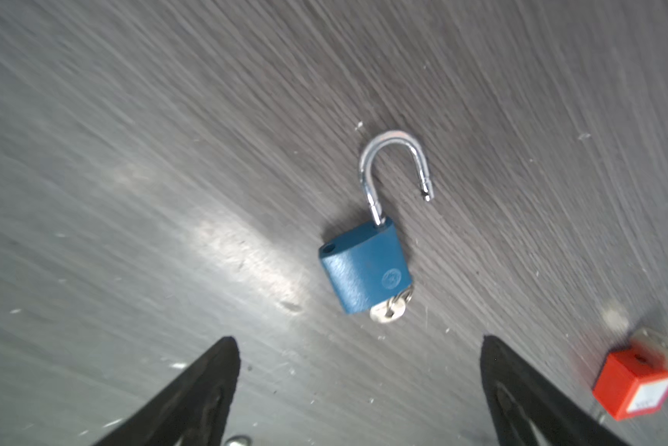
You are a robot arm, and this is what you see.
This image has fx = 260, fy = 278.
If this photo were cut into a left photo and a right photo, which one, right or left, would the red padlock at (x=641, y=371) mostly be missing from?
Answer:
Left
From the camera's view, does putting your hand on the left side of the red padlock at (x=641, y=371) and pushing move the red padlock at (x=641, y=371) toward the shackle at (x=396, y=136)?
Answer:
No
